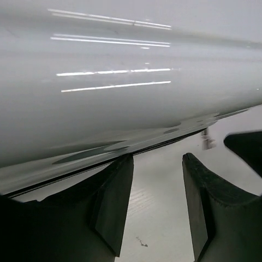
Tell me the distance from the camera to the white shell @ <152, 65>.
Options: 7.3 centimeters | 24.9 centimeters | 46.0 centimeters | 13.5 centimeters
7.3 centimeters
